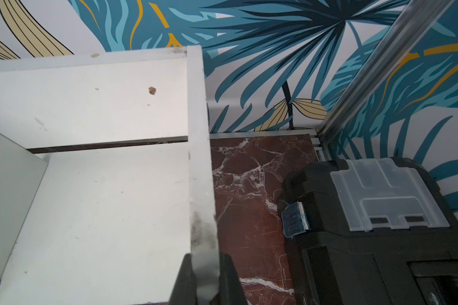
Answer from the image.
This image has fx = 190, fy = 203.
gripper to the black toolbox seen at (378, 252): go left or go right?
right
How far into the scene is the black toolbox seen at (378, 252), counting from the camera? No need to be exact. Spell it out.
two hundred thirty millimetres
